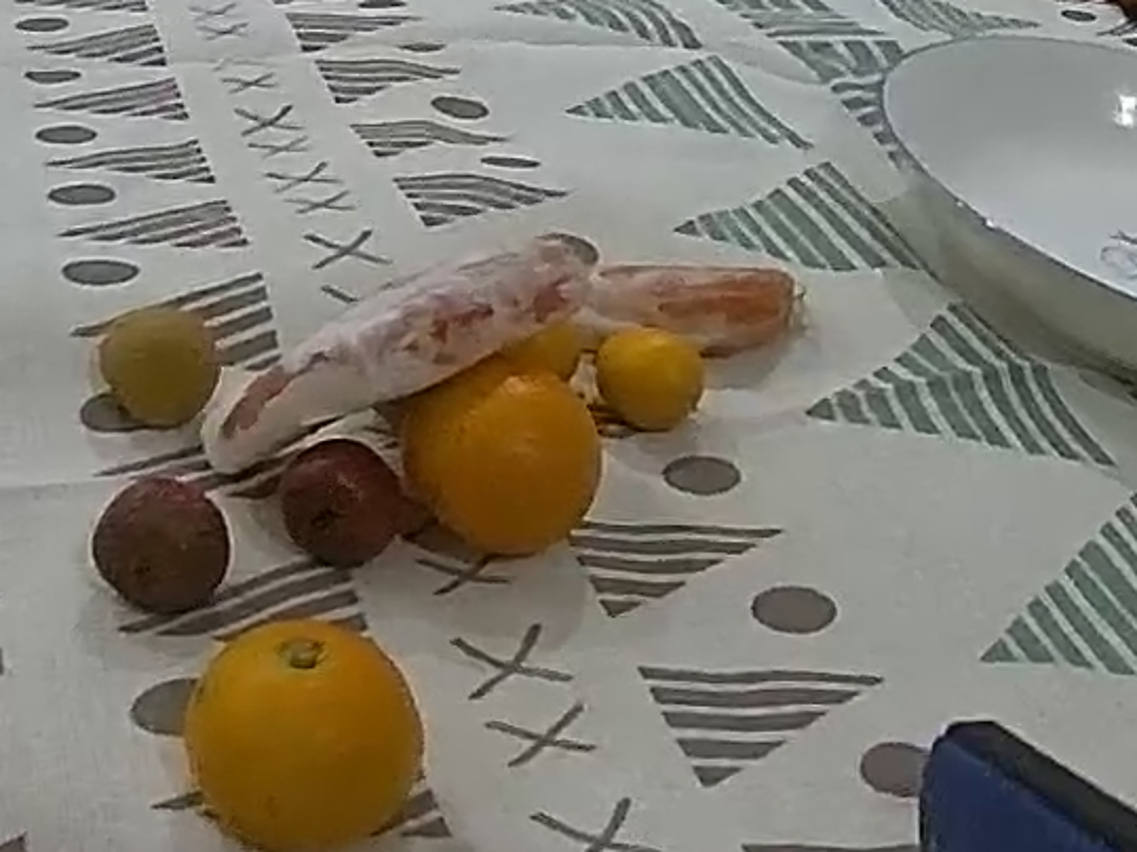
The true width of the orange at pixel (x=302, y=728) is 38 millimeters.
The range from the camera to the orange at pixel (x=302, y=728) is 240 millimeters.
